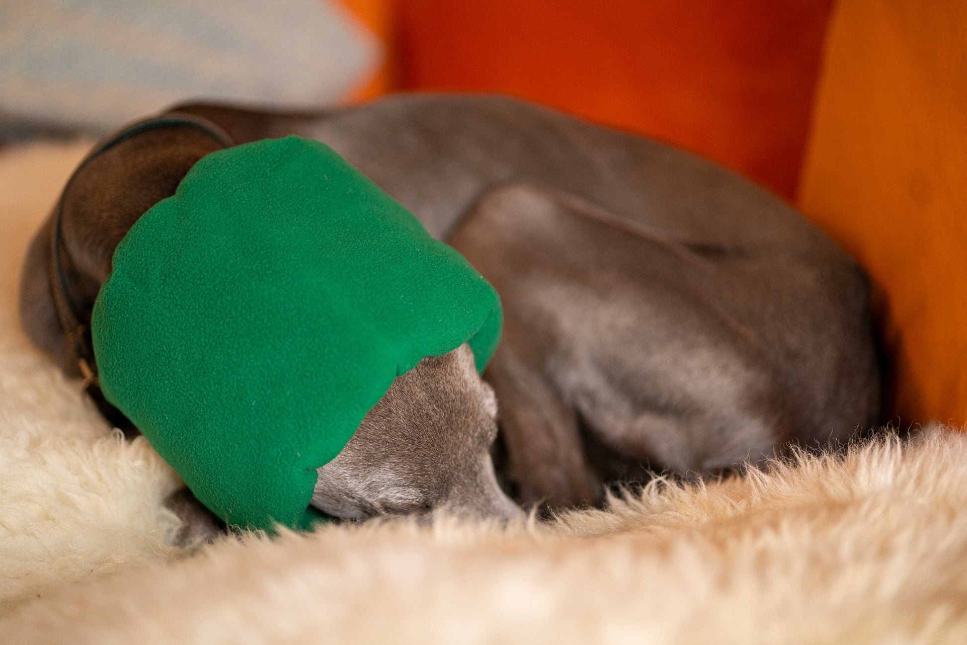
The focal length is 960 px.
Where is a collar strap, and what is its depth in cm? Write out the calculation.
Location: (63, 260)
Endpoints: (86, 391), (150, 118)
Apparent span = √((150 - 86)² + (391 - 118)²) = 280 px
Real span ≈ 11.8 cm
Depth = focal length · real span / apparent span = 960 · 11.8 / 280 = 40.5 cm
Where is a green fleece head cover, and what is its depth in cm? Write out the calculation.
Location: (275, 322)
Endpoints: (141, 430), (408, 212)
Apparent span = √((408 - 141)² + (430 - 212)²) = 345 px
Real span ≈ 12.0 cm
Depth = focal length · real span / apparent span = 960 · 12.0 / 345 = 33.4 cm
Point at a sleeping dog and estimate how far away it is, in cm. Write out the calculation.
Location: (578, 292)
Endpoints: (62, 211), (874, 367)
Apparent span = √((874 - 62)² + (367 - 211)²) = 827 px
Real span ≈ 42.2 cm
Depth = focal length · real span / apparent span = 960 · 42.2 / 827 = 49.0 cm
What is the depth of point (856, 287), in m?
0.481
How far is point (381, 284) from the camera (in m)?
0.334
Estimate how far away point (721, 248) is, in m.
0.535
